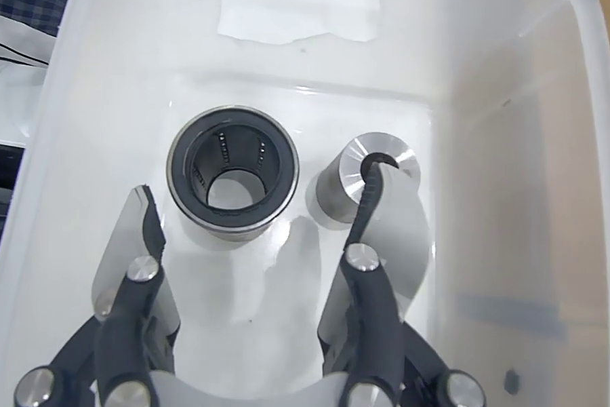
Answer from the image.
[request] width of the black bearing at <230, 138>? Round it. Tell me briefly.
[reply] About 5 cm.
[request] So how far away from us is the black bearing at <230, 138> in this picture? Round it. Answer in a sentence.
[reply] I'd say 14 cm.
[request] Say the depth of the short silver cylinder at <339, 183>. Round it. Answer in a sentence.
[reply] Its depth is about 15 cm.
